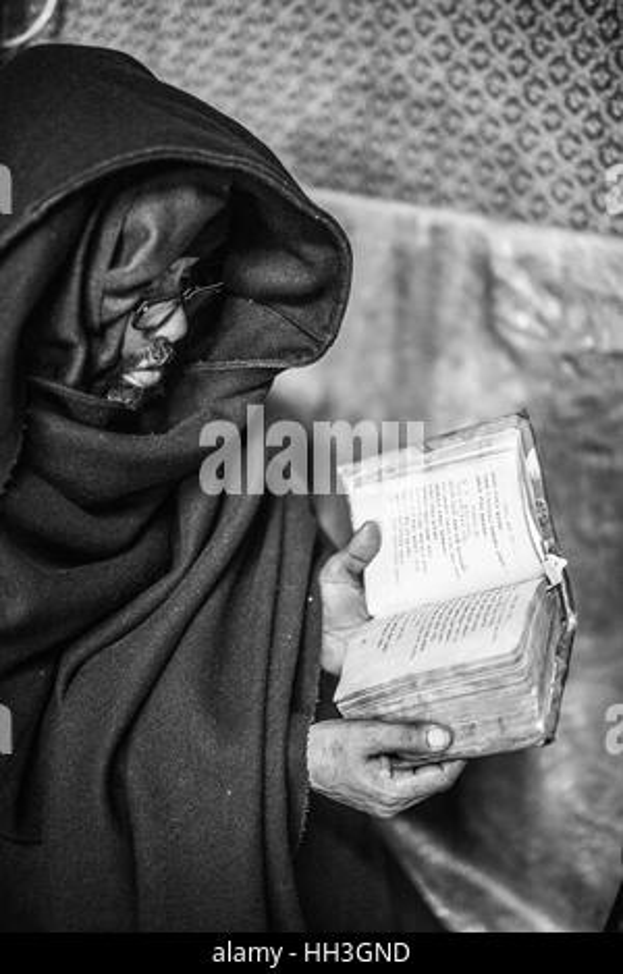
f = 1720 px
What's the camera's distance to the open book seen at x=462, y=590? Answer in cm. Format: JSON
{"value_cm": 112.4}
